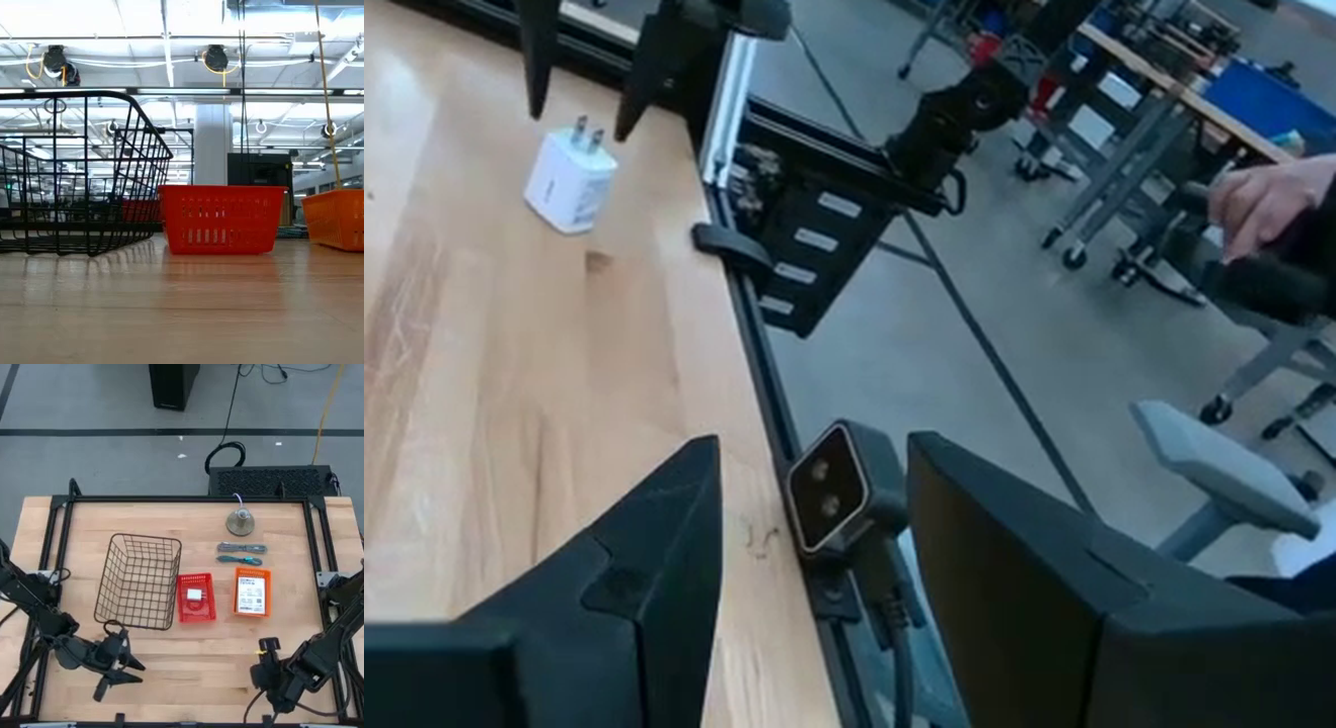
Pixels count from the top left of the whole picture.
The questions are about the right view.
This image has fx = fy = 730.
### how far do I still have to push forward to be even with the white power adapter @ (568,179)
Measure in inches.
12.1 in

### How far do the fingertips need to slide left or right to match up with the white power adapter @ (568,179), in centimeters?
10.7 cm to the left

